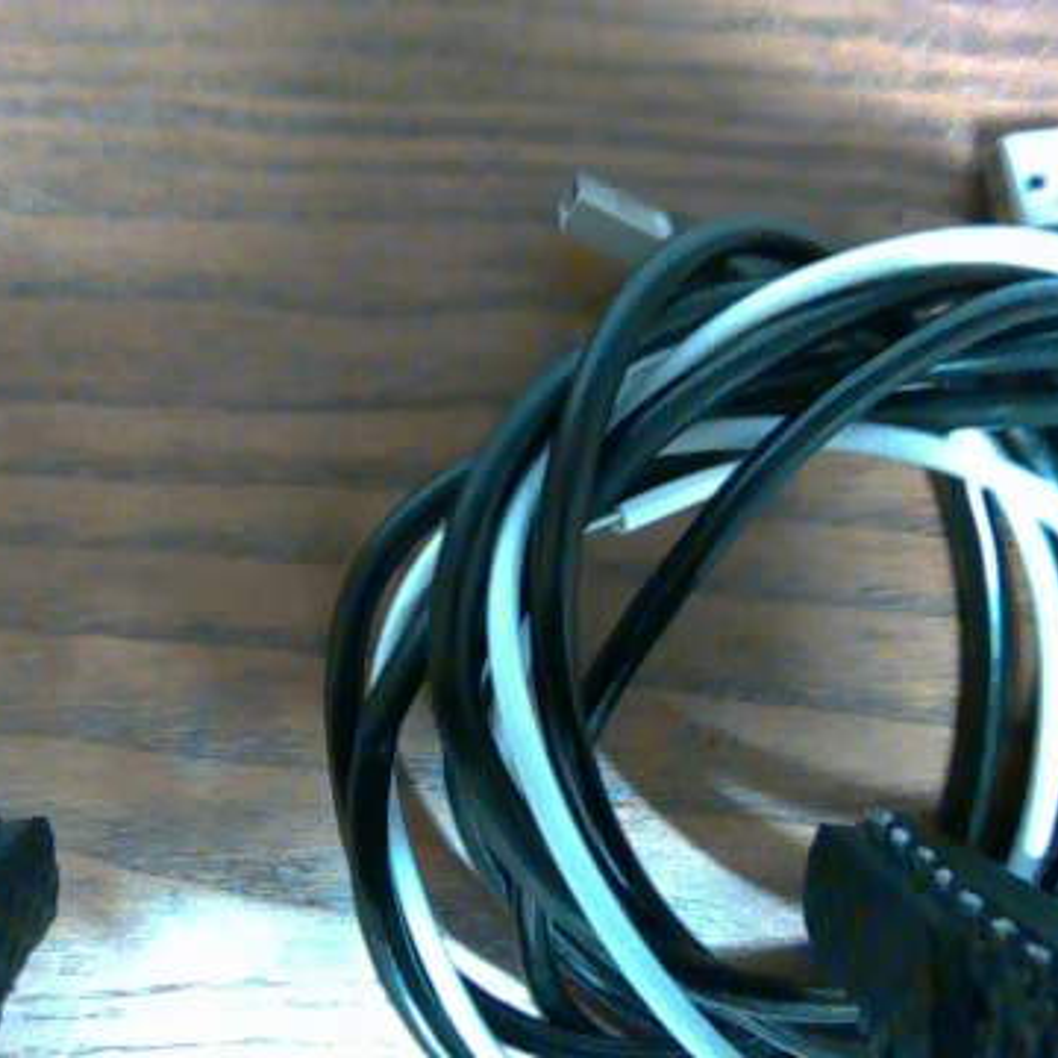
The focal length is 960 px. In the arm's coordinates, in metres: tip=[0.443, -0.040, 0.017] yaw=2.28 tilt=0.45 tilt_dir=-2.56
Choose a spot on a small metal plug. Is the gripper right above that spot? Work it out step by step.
Small metal plug: at (1050, 166)
Going straight down, the gripper lands at: (425, 839)
Gap right in the picture: about 0.079 m
Gap up in the picture: about 0.080 m
Picture right, in the arm's axes = (cos(yaw), sin(yaw)) = (cos(2.28), sin(2.28)) = (-0.651, 0.759)
Picture up, in the arm's axes = (-sin(yaw), cos(yaw)) = (-0.759, -0.651)
Move = gap right * picture right + gap up * picture up = 0.079 * (-0.651, 0.759) + 0.080 * (-0.759, -0.651) = (-0.112, 0.008) m
Target = tip + move = (0.443, -0.040) + (-0.112, 0.008) = (0.331, -0.032) m
Distance to move = sqrt((-0.112)^2 + 0.008^2) = 0.112 m
Lined up (within 0.02 m)? 0.112 >= 0.02, so no
